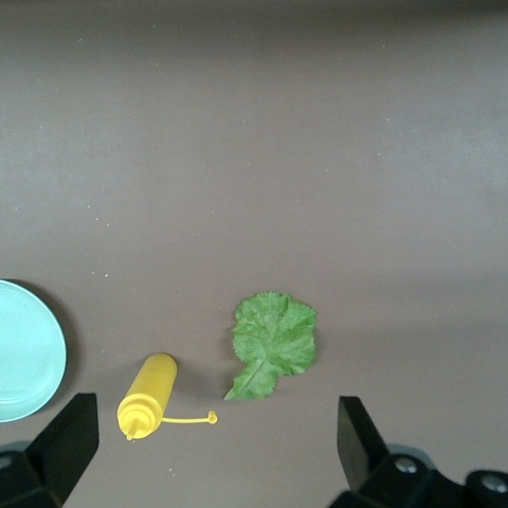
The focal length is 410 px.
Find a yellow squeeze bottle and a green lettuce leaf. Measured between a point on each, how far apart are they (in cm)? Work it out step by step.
Yellow squeeze bottle: pixel (142, 407), depth ≈ 42.4 cm
Green lettuce leaf: pixel (273, 341), depth ≈ 55.5 cm
Difference across the image ≈ 15.0 cm
Depth difference = 55.5 - 42.4 = 13.1 cm
Total distance = sqrt(difference across the image^2 + depth difference^2) = sqrt(15.0^2 + 13.1^2) = 19.9 cm
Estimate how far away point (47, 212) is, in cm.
54.8
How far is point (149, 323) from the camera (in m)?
0.566
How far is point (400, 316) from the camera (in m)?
0.567
